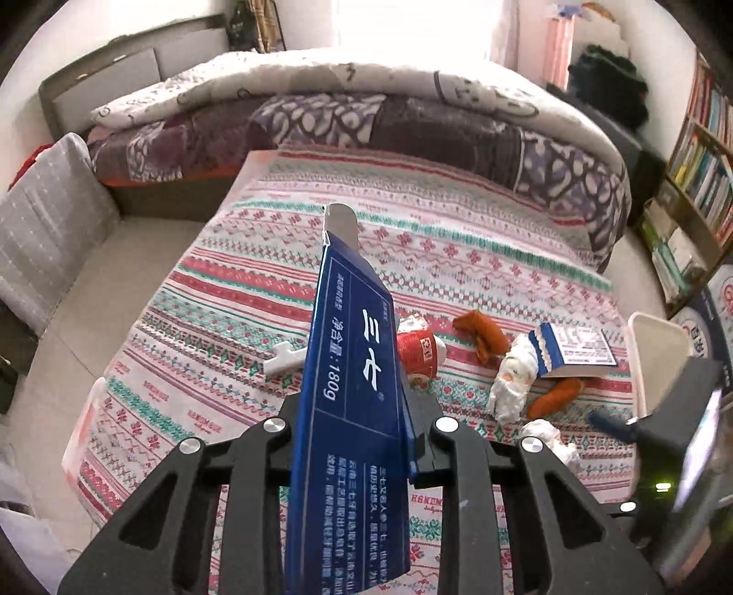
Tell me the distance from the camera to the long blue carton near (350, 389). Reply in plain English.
Roughly 7.3 centimetres from the viewpoint.

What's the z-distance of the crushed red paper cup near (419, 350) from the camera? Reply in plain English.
The depth is 20.6 centimetres.

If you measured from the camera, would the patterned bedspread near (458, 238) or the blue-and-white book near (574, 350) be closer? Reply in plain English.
The blue-and-white book, it seems.

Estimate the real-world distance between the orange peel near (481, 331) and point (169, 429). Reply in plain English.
It's about 31.4 centimetres.

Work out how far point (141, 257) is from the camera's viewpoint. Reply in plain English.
About 73.8 centimetres from the camera.

